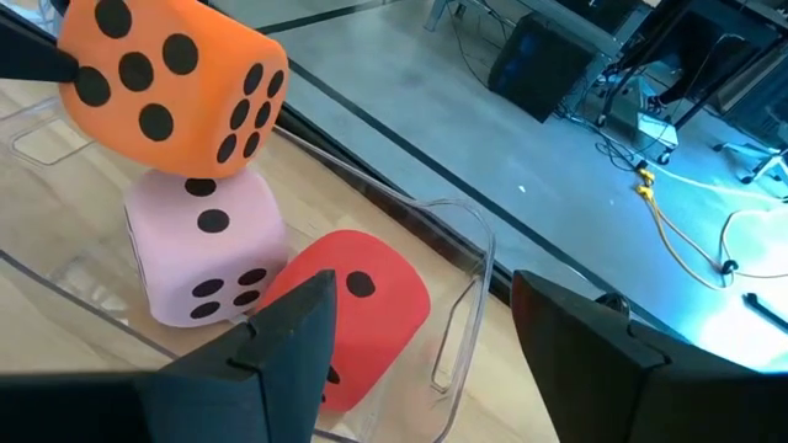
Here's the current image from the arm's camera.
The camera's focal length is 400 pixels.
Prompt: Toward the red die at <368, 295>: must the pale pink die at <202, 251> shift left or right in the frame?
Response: Right.

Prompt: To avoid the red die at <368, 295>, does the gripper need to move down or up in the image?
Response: Up.

